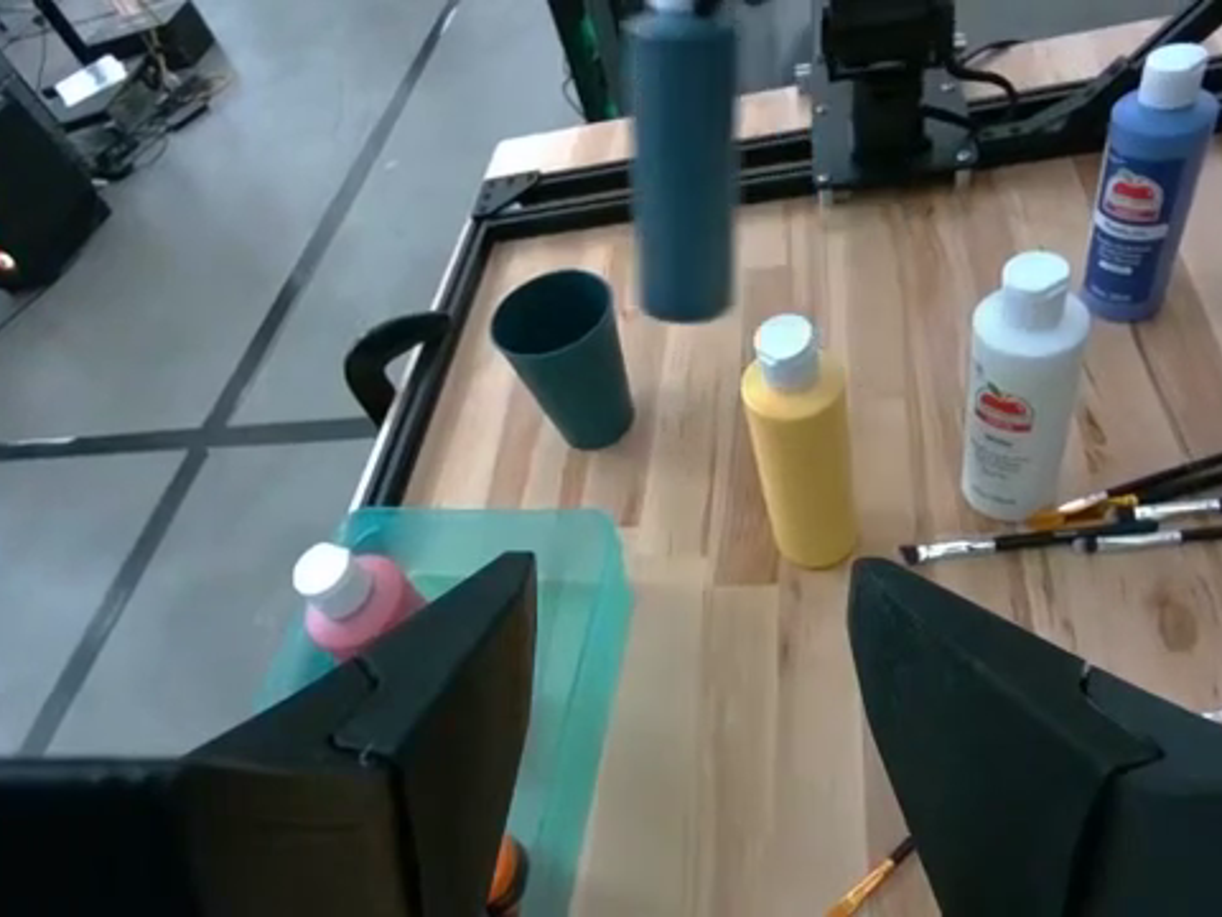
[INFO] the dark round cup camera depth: 19.9 inches.
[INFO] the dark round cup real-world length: 4.7 inches.
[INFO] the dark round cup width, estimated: 2.7 inches.
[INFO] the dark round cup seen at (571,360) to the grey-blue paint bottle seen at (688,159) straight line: 6.8 inches.
